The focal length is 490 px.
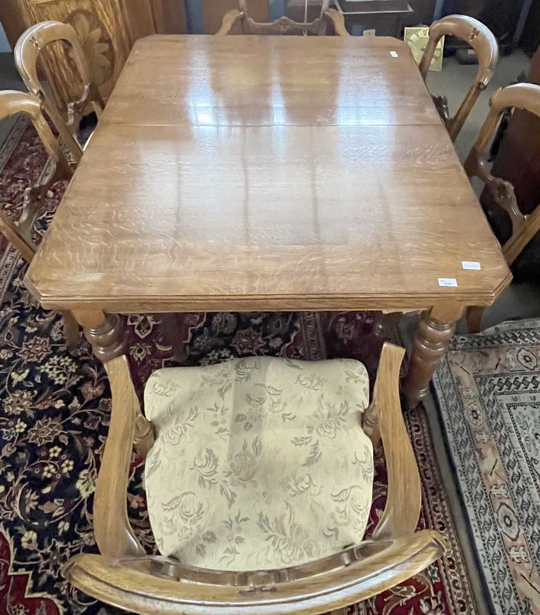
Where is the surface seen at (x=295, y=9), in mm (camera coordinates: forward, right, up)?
(2766, 149, 1714)

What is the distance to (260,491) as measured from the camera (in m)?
0.94

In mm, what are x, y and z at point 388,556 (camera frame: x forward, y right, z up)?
(586, 141, -295)

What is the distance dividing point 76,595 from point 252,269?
94 cm

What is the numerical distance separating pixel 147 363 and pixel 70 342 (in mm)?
267

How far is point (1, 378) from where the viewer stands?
63.2 inches

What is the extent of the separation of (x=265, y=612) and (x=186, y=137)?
106 cm

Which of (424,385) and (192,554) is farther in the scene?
(424,385)

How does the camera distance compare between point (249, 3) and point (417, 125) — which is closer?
point (417, 125)

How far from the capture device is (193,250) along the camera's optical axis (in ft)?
3.28

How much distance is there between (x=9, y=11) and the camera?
8.29 feet

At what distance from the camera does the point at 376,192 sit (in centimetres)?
111

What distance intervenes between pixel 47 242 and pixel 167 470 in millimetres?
523

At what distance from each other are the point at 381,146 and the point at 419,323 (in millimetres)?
456

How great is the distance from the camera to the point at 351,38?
163 cm

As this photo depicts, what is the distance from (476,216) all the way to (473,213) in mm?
11

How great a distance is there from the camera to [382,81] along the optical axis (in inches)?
56.7

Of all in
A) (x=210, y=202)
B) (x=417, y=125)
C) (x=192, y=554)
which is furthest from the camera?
(x=417, y=125)

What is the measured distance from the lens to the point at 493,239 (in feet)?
3.32

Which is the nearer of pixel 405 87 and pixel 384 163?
pixel 384 163

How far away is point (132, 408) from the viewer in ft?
2.98

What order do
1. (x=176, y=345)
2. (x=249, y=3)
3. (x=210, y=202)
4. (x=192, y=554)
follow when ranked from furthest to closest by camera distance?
1. (x=249, y=3)
2. (x=176, y=345)
3. (x=210, y=202)
4. (x=192, y=554)

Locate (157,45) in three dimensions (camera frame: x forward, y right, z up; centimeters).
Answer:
(156, -37, 85)
